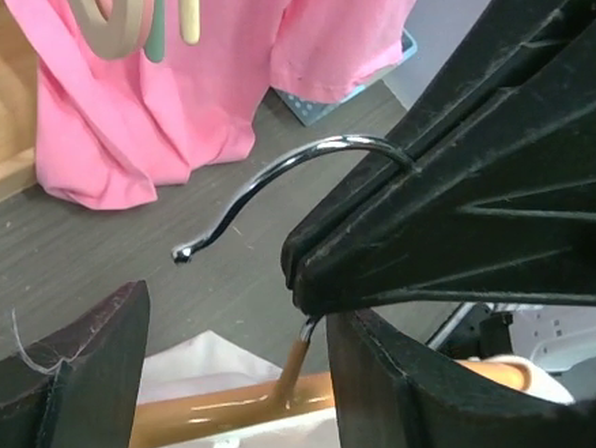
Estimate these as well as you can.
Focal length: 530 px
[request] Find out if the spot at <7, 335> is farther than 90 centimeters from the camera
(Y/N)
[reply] N
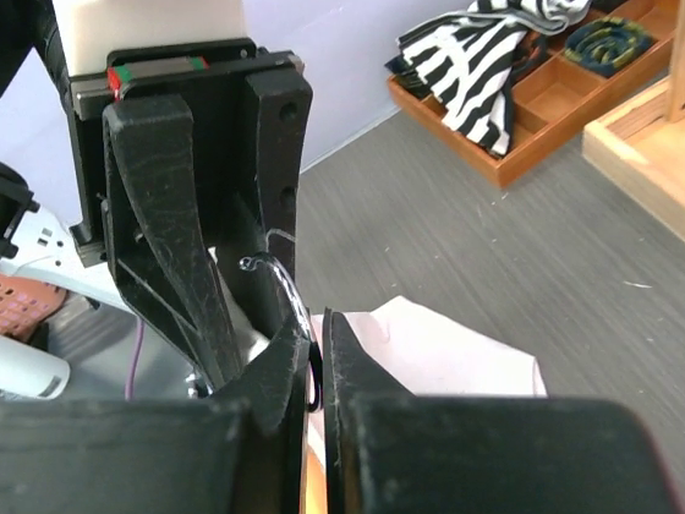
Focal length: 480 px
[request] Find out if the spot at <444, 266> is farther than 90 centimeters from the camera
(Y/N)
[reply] N
